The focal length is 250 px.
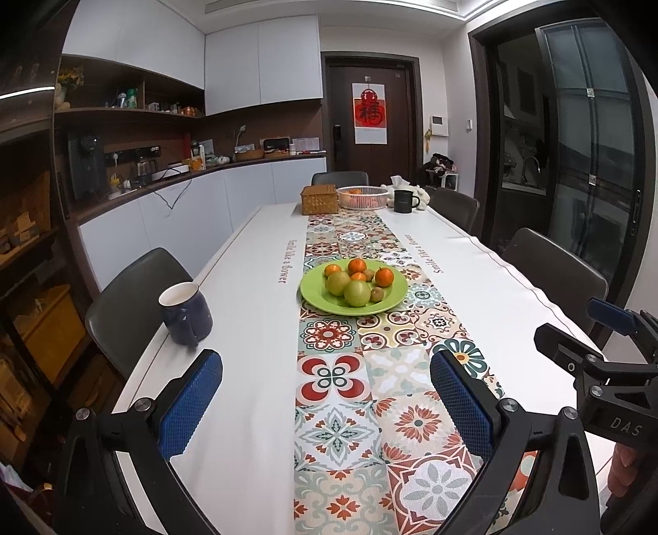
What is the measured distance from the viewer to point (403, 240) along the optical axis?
0.77 m

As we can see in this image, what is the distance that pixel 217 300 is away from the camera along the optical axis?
1.694 feet

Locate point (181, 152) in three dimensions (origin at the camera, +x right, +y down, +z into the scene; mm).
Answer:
(-1321, -1164, 1828)

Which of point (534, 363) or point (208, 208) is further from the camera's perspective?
point (208, 208)

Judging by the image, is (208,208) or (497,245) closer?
(208,208)

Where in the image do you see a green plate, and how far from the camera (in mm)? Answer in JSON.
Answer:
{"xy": [389, 303], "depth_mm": 446}

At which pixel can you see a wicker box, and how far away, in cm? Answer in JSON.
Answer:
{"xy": [319, 200], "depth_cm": 104.3}

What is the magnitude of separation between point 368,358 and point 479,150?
2065 mm

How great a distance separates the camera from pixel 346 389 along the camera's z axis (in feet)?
1.02

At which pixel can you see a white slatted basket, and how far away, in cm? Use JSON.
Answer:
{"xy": [363, 198], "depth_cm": 108.1}

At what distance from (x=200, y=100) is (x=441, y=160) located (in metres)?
2.32

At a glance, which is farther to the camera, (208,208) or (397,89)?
(397,89)

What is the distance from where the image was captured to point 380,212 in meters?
1.08

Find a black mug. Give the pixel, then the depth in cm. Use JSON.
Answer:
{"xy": [404, 201], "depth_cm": 102.9}

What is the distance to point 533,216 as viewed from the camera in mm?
1842

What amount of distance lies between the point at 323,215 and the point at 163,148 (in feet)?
5.21

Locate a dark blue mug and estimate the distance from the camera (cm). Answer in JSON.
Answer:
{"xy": [186, 313], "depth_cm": 36.2}

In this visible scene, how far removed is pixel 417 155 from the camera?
2180 mm

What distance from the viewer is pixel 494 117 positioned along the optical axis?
4.555 ft

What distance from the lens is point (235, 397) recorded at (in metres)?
0.30

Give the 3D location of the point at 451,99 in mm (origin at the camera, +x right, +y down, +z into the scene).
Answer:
(1216, -1748, 1766)

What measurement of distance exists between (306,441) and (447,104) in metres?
2.82
